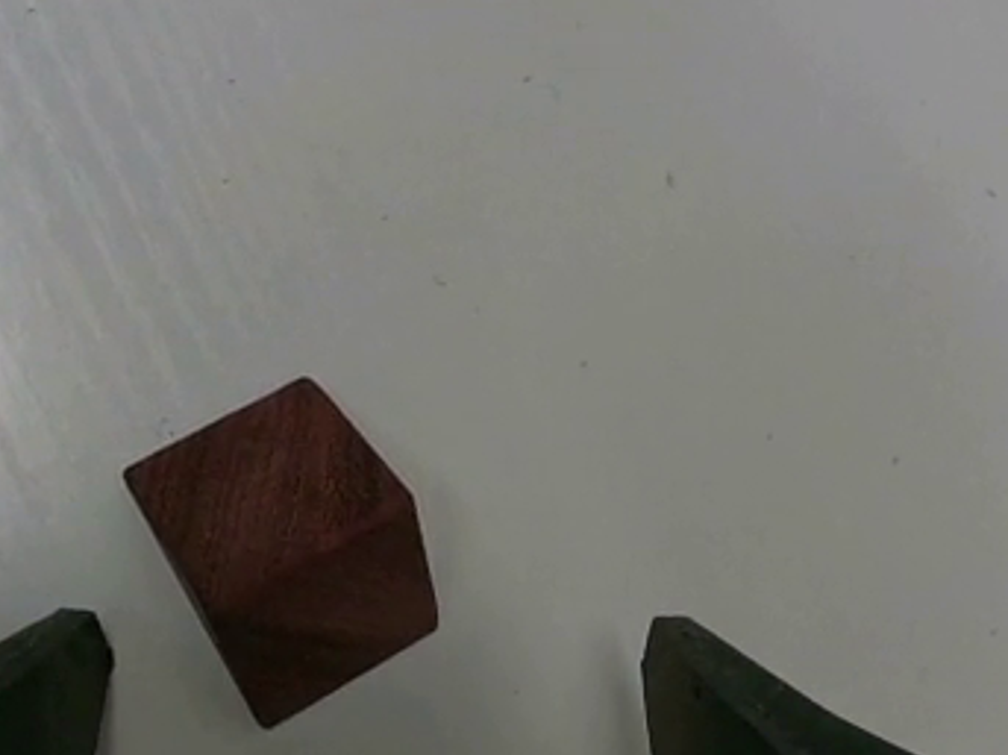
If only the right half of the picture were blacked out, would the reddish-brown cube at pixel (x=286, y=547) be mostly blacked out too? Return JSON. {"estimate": "no"}
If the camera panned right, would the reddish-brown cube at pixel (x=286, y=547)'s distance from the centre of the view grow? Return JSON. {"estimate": "yes"}
